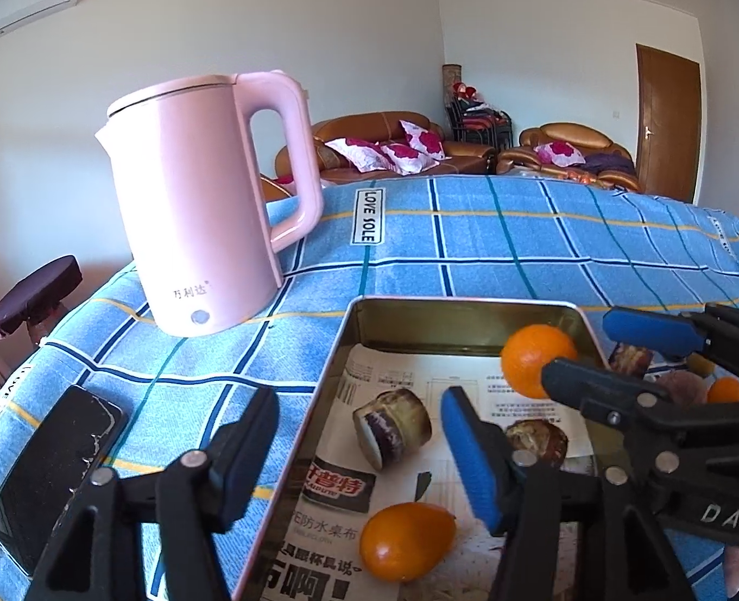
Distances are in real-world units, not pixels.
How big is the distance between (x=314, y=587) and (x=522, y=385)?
14.7 cm

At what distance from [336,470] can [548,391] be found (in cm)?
10.6

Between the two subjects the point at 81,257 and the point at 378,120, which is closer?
the point at 81,257

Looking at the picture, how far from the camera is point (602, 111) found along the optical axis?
269.2 cm

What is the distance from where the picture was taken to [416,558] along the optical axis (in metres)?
0.09

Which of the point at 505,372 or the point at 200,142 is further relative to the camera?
the point at 200,142

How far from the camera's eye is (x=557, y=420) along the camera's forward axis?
16.4 centimetres

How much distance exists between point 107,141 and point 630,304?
1.581 feet

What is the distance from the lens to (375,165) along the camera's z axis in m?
2.12

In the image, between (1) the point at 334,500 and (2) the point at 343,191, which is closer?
(1) the point at 334,500

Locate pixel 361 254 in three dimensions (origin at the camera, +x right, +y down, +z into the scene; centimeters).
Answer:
(-0.8, -4.8, 34.1)

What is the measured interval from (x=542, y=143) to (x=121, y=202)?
3906 mm

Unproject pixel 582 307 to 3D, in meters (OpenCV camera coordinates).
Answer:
(0.189, 0.005, 0.250)

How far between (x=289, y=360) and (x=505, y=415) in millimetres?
149

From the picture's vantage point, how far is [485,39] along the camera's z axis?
3.08m

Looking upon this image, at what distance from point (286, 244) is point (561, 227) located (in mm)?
308

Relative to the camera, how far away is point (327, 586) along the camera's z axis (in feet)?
0.33

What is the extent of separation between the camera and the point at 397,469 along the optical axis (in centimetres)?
15.3

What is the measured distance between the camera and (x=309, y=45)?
214.0cm

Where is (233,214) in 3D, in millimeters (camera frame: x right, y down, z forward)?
(-110, -70, 249)

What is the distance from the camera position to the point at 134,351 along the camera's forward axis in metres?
0.24

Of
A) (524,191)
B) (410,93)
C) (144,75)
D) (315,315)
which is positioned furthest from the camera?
(410,93)

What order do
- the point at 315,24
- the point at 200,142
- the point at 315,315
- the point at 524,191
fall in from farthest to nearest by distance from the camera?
the point at 315,24 > the point at 524,191 > the point at 315,315 > the point at 200,142
